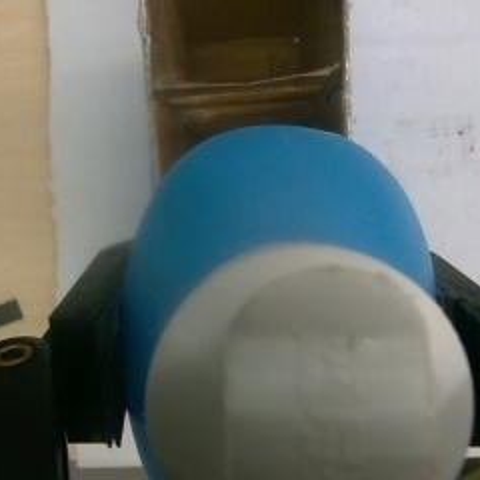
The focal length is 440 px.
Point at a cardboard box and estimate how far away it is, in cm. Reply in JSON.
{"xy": [245, 57], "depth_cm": 38.6}
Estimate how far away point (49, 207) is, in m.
0.417
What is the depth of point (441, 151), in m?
0.385
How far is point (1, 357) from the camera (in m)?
0.071
